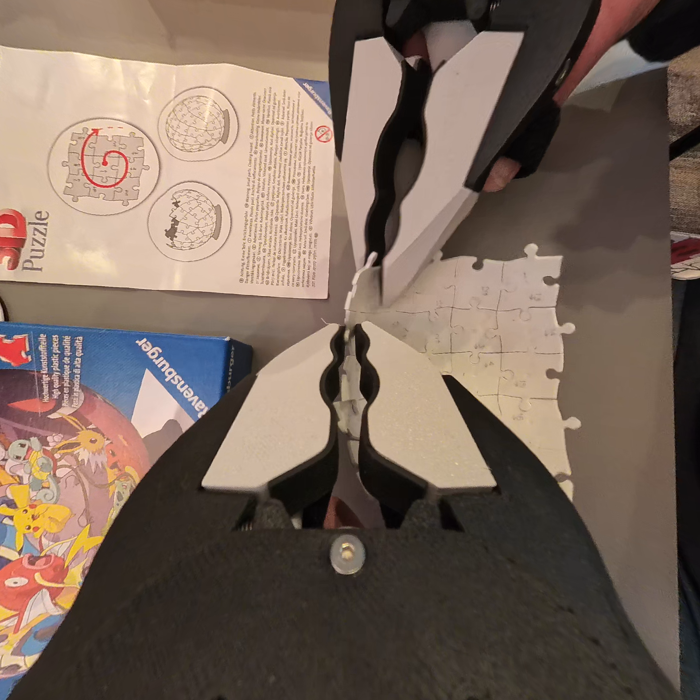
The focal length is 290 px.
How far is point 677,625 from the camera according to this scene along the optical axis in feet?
0.60

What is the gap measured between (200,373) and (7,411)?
0.08m

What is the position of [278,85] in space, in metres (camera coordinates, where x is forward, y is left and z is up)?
(0.194, 0.047, 0.175)

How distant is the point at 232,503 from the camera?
6.0 centimetres

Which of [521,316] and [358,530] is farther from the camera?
[521,316]

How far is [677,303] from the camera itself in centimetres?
23.7

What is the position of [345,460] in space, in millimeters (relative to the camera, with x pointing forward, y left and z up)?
(178, 3, -67)

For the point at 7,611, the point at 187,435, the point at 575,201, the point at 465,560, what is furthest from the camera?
the point at 575,201

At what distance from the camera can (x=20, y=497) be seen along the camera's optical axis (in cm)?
11.9

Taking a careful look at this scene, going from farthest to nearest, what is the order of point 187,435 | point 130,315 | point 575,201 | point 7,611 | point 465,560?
point 575,201
point 130,315
point 7,611
point 187,435
point 465,560

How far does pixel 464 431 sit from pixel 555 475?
91 millimetres

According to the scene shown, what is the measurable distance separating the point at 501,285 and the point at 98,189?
0.24 metres

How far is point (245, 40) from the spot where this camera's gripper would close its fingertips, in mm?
214

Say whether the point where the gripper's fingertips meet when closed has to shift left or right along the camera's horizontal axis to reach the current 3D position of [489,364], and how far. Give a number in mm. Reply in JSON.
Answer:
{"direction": "right", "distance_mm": 76}

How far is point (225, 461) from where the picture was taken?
6.8 centimetres

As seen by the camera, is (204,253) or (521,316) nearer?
(521,316)

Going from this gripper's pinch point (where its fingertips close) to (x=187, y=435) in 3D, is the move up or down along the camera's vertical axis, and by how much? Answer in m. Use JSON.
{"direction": "down", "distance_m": 0.032}

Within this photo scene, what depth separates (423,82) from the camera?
12.2 cm

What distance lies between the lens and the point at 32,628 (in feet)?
0.38

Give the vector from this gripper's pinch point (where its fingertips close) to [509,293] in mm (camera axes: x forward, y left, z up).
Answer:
(10, -83, 19)

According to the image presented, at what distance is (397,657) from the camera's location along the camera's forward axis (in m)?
0.04

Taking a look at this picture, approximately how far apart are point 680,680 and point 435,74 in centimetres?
38.0

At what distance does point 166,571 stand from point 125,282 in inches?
7.26

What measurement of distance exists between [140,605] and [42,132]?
0.887 ft

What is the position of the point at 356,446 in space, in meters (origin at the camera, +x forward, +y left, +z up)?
(0.147, -0.003, -0.049)

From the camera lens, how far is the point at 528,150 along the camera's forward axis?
120 mm

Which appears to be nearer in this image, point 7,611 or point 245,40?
point 7,611
